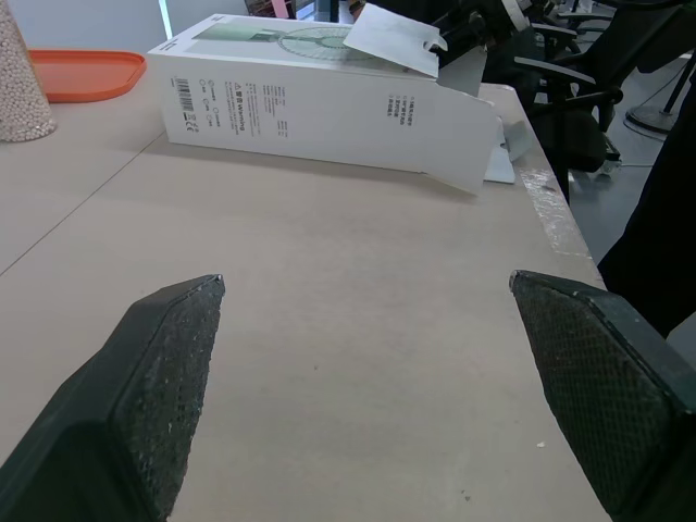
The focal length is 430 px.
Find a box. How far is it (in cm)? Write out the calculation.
Pixel: (315, 109)
Opposite edges: (149, 53), (492, 110)
Apparent size = sqrt((492 - 149)^2 + (110 - 53)^2) = 348 px
Real size: about 28.0 cm
Distance = focal length * real size / apparent size = 430 * 28.0 / 348 = 34.6 cm
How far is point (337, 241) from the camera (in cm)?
29.9
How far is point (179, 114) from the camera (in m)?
0.373
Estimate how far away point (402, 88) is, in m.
0.333
